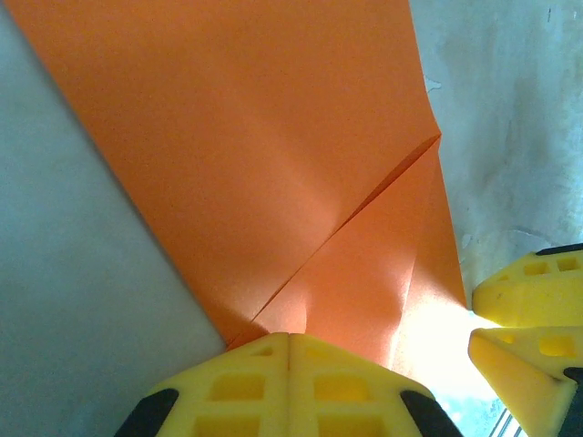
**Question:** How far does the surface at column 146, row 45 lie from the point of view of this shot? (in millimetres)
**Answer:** I'd say 63 millimetres.

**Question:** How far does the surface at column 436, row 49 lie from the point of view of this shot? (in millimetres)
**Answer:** I'd say 118 millimetres.

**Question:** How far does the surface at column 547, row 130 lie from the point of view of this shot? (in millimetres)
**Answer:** I'd say 198 millimetres.

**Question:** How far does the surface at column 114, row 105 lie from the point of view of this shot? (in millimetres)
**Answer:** I'd say 61 millimetres.

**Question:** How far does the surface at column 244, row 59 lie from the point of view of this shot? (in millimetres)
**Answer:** I'd say 75 millimetres.

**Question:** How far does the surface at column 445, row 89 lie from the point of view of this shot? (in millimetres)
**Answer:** I'd say 126 millimetres.

